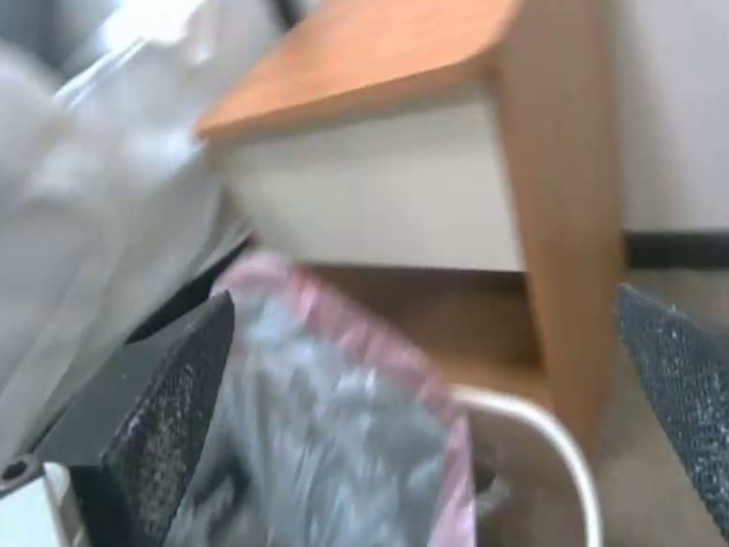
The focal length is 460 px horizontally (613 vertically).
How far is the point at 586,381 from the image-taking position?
548 mm

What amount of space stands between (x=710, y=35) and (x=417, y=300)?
502 mm

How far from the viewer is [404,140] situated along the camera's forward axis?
42.6 centimetres

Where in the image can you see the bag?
(346, 444)

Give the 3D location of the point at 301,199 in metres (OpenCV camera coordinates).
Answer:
(-0.076, -0.065, 0.553)

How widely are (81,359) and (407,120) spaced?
33.4 cm

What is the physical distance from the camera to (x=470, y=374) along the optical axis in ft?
2.209

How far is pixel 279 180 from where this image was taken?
1.826 feet

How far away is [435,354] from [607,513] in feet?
0.957

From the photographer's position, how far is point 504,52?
1.184 ft

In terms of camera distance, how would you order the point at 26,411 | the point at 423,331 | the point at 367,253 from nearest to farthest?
the point at 26,411, the point at 367,253, the point at 423,331

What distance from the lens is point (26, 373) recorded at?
1.240ft

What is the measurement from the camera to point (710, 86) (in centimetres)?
57.3

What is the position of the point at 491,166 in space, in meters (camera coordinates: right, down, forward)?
(0.109, -0.068, 0.389)

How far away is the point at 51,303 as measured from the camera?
0.393m

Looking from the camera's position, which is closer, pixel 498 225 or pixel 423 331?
pixel 498 225

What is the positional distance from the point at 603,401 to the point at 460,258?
0.313m
